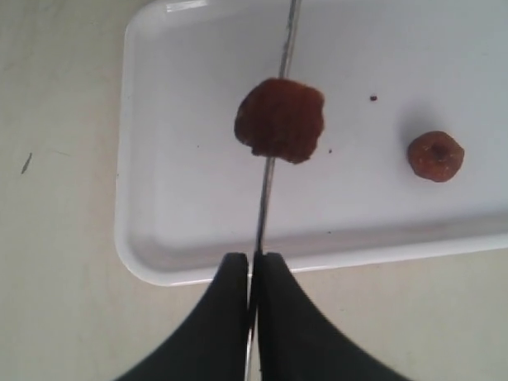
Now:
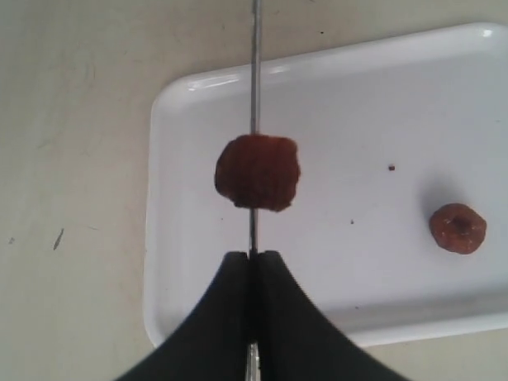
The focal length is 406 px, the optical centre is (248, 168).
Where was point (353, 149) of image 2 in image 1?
[335, 78]
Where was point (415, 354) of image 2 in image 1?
[386, 276]
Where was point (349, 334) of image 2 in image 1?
[322, 256]
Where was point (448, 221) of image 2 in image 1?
[427, 147]
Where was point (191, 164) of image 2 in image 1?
[166, 91]
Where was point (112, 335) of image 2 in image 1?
[84, 258]
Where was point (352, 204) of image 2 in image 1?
[331, 133]
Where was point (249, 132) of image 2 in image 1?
[228, 59]
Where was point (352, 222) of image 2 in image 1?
[330, 151]
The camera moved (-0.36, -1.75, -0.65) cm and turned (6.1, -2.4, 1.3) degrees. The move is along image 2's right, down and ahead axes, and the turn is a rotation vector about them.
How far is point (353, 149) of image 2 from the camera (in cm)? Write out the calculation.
In image 1: (335, 78)
Lens distortion: small
Corrected for the turn = (335, 78) rotated by (-6.1, 2.4, -1.3) degrees = (350, 120)
Parallax in y = 120 - 149 = -29 px
Pixels from centre = 120 - 168 = -48 px
Depth = (focal length * move down - pixels from centre * move ahead) / parallax = (406 * (-1.75) - (-48) * (-0.65)) / (-29) = (-710.5 - 31.2) / (-29) = -741.7 / (-29) = 25.6 cm
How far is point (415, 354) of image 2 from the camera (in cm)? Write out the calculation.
In image 1: (386, 276)
Lens distortion: small
Corrected for the turn = (386, 276) rotated by (-6.1, 2.4, -1.3) degrees = (414, 322)
Parallax in y = 322 - 354 = -32 px
Pixels from centre = 322 - 168 = 154 px
Depth = (focal length * move down - pixels from centre * move ahead) / parallax = (406 * (-1.75) - 154 * (-0.65)) / (-32) = (-710.5 - (-100.1)) / (-32) = -610.4 / (-32) = 19.1 cm
